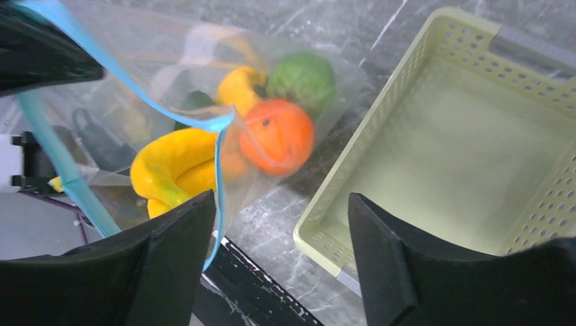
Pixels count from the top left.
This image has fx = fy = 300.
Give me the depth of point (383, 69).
About 0.392 m.
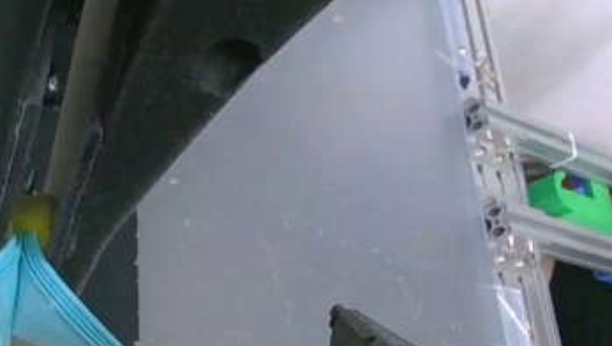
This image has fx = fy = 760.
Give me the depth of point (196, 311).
About 0.525 m.
